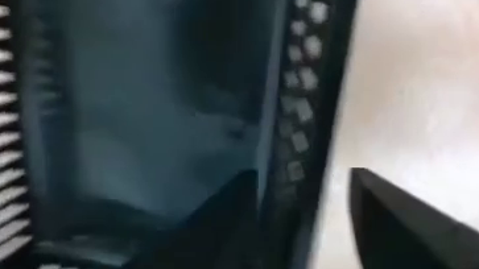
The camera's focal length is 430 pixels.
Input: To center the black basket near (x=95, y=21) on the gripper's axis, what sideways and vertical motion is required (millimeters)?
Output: You'd move 60 millimeters to the left and 36 millimeters up.
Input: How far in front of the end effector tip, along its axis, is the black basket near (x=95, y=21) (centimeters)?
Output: 3.2 centimeters more.
